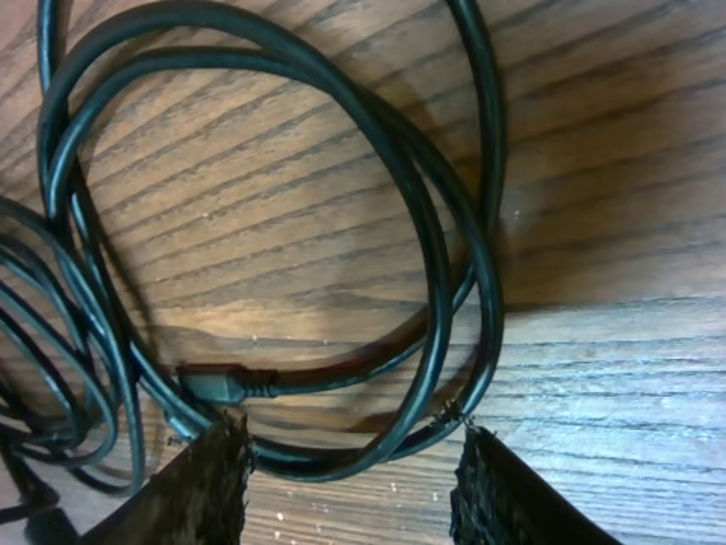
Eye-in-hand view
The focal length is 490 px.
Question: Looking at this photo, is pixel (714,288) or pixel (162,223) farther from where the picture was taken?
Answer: pixel (162,223)

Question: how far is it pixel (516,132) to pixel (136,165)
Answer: 10.3 cm

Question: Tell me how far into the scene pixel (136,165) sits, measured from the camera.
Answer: 13.7 cm

